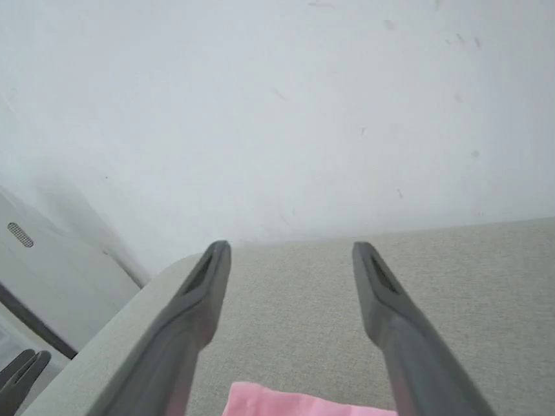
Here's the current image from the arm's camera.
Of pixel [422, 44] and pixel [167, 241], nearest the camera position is pixel [422, 44].
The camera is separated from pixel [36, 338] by 918 millimetres.
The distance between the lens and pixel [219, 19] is 516 millimetres.
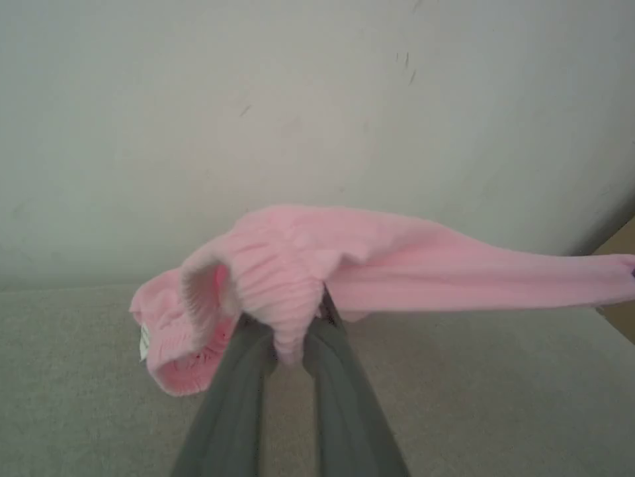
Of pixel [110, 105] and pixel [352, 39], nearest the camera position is pixel [110, 105].
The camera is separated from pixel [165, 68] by 263 millimetres.
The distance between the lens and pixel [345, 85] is 339 millimetres.
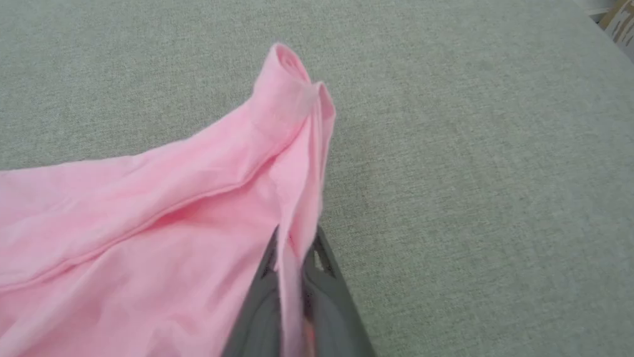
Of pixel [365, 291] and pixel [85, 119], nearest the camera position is pixel [365, 291].
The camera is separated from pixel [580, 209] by 155 millimetres.
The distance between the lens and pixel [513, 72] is 198 millimetres.
